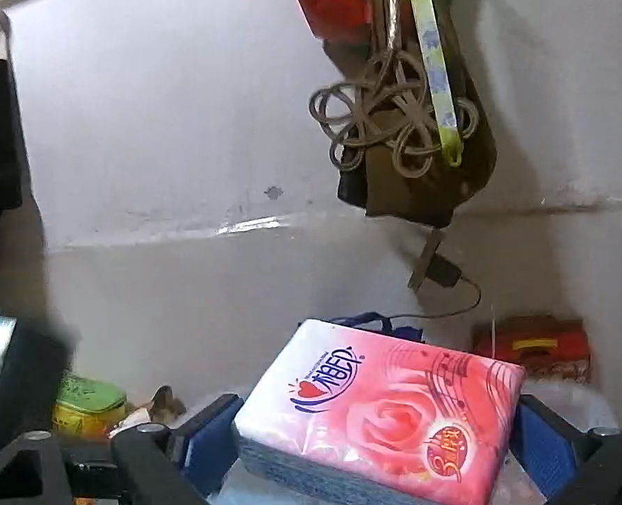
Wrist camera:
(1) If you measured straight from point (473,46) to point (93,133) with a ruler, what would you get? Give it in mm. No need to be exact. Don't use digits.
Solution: nine hundred millimetres
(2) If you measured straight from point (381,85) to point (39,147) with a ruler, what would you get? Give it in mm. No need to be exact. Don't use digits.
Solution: eight hundred eighty-eight millimetres
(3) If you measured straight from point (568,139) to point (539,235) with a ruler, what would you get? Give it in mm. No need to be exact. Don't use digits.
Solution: two hundred twenty-five millimetres
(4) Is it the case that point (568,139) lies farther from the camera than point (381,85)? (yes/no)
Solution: yes
